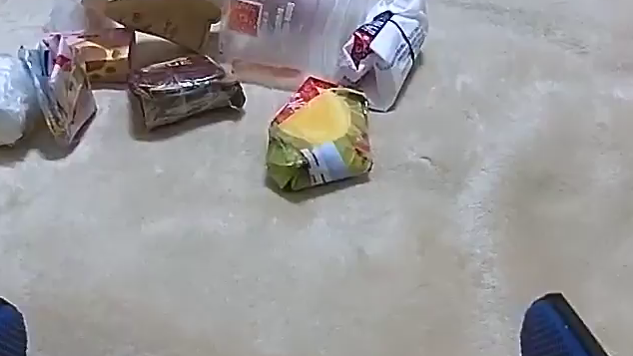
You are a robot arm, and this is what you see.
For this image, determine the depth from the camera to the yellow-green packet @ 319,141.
28.5 cm.

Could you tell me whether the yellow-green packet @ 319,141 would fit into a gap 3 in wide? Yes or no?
yes

